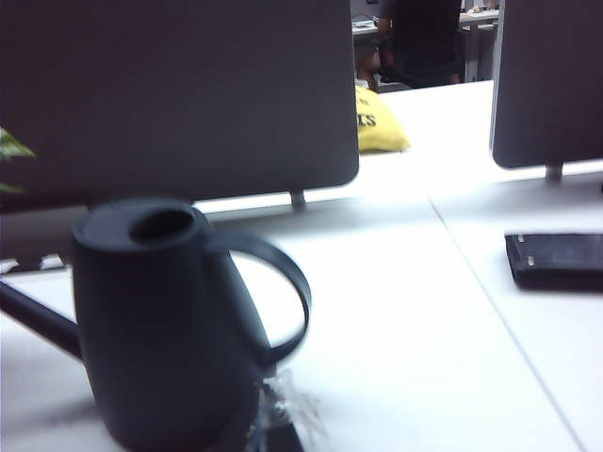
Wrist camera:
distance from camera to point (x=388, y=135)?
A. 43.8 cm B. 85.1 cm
B. 85.1 cm
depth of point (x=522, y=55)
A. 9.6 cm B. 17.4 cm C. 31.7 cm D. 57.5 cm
D. 57.5 cm
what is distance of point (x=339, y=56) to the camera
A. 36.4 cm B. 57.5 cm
B. 57.5 cm
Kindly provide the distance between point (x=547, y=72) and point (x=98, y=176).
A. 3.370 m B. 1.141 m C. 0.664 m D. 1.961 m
C. 0.664 m
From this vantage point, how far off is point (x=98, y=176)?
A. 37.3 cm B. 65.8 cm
B. 65.8 cm
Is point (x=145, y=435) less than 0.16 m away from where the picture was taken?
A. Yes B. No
B. No
